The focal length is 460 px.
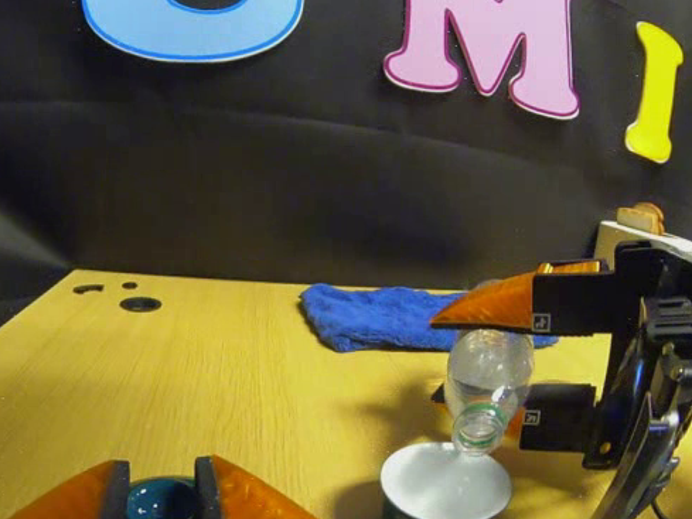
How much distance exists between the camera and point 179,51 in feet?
1.559

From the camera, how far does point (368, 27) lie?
53.0 cm

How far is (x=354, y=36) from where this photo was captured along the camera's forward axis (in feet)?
1.741

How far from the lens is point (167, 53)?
0.472 m

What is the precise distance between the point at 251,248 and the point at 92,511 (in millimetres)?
571

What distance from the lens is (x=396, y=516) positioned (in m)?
0.217

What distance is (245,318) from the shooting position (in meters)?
0.563

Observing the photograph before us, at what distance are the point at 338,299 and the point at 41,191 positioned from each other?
45.1 cm

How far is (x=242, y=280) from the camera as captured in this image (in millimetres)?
679

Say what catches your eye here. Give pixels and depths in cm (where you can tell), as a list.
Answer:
- clear water bottle [490, 375]
- open teacup [446, 488]: 23.3 cm
- blue cloth [378, 317]: 55.0 cm
- dark teal teacup lid [162, 506]: 10.4 cm
- wooden table [95, 392]: 32.4 cm

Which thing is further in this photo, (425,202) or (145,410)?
(425,202)

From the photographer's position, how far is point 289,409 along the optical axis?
36.7 cm

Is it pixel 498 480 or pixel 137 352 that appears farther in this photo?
pixel 137 352

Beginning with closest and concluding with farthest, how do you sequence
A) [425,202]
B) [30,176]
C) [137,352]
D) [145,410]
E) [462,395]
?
[462,395] < [145,410] < [137,352] < [30,176] < [425,202]

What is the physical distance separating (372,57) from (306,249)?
0.322 metres

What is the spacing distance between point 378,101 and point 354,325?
326 mm

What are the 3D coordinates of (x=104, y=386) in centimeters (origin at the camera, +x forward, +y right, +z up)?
(33.5, -20.0, -12.9)

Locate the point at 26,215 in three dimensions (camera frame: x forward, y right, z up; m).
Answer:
(0.530, -0.453, 0.077)
